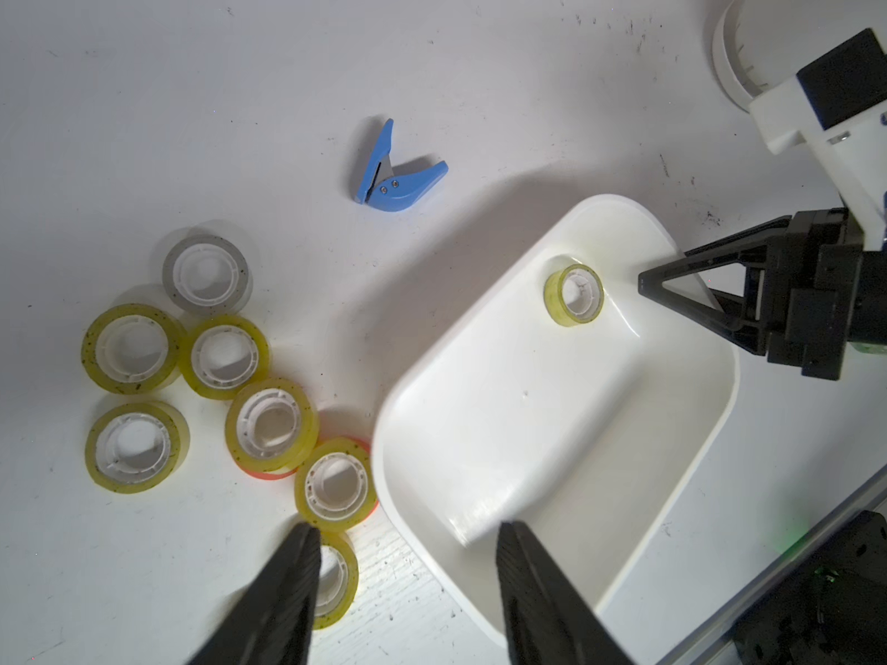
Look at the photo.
Input: Is the tape roll at (138, 437) positioned to the left or right of the gripper in this frame? Reply in plain English.
Output: Looks like left.
Input: Find: distance between gripper tips and the blue clip at (390, 192). Reply in plain English.
Output: roughly 207 mm
Input: Teleop check — nudging the hand 60 mm forward, would it still be short of the tape roll at (138, 437)? Return a boolean.
Output: True
